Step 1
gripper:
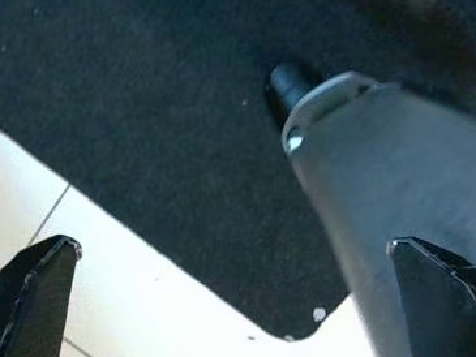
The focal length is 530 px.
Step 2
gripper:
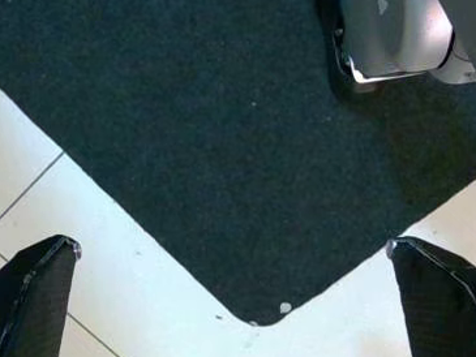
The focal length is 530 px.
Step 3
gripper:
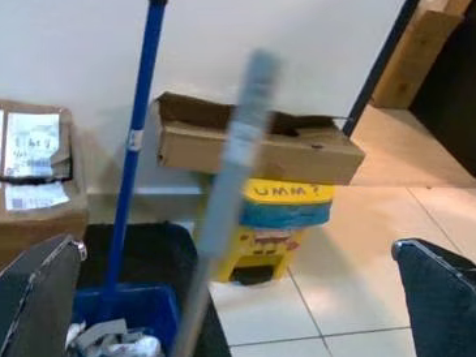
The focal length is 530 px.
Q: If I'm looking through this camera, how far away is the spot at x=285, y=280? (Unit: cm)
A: approximately 129.4 cm
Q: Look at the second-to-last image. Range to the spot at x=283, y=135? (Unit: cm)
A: approximately 63.3 cm
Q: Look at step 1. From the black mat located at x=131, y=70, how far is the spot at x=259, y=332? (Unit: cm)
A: approximately 38.7 cm
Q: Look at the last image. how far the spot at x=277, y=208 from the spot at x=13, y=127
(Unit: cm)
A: approximately 54.7 cm
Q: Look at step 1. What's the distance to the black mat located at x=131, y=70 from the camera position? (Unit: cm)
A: approximately 63.4 cm
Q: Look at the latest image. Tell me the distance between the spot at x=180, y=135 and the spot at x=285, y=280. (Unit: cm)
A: approximately 50.0 cm
